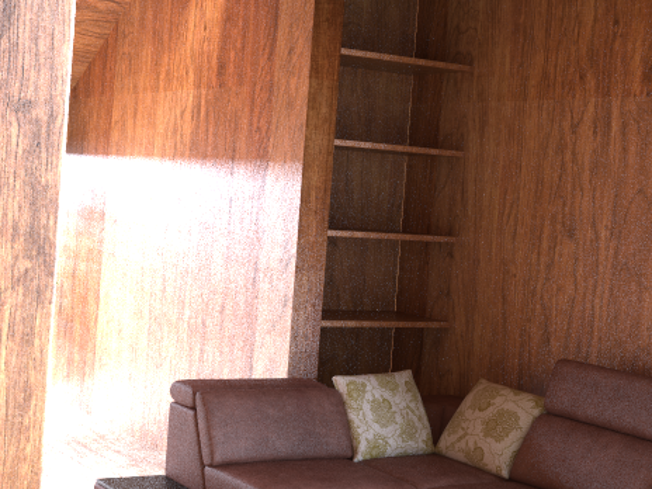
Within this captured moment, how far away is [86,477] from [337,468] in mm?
1388

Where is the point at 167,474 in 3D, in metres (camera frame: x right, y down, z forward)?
(-0.61, 0.88, 4.76)

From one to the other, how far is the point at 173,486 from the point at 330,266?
1.49 metres

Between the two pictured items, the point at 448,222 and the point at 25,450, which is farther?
the point at 448,222

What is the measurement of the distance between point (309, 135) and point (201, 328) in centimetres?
118

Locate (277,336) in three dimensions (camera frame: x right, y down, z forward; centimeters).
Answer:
(-20, 38, 521)

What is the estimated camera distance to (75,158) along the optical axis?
7129 mm

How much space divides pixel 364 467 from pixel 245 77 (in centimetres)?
186

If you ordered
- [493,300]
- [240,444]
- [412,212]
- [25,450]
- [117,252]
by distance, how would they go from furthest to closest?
[117,252]
[412,212]
[493,300]
[240,444]
[25,450]

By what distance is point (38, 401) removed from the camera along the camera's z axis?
994 mm

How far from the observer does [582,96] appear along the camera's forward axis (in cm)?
500

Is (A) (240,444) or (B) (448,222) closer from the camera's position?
(A) (240,444)

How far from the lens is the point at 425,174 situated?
5793 millimetres

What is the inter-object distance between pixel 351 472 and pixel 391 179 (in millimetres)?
1772

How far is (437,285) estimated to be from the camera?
5.69 m

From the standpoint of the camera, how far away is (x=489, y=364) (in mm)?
5385

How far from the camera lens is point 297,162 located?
5139mm

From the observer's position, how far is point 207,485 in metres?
4.49

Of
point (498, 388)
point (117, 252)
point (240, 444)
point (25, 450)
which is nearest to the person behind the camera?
point (25, 450)

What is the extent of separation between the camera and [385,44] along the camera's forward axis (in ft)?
19.0

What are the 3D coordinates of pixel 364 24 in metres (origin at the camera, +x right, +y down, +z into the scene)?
(0.18, -1.01, 5.73)

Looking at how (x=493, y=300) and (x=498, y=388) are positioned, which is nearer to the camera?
(x=498, y=388)

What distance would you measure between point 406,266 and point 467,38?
3.57ft
